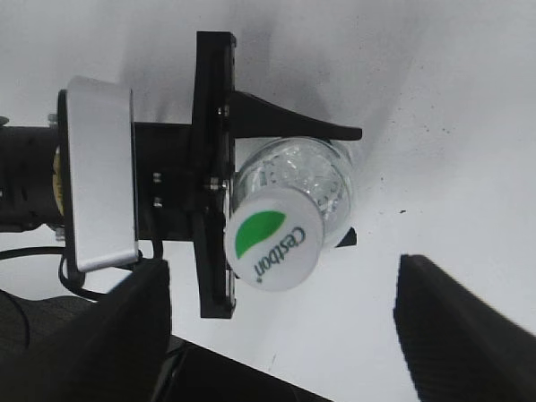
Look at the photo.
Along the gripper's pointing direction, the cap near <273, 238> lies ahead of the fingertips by 0.02 m.
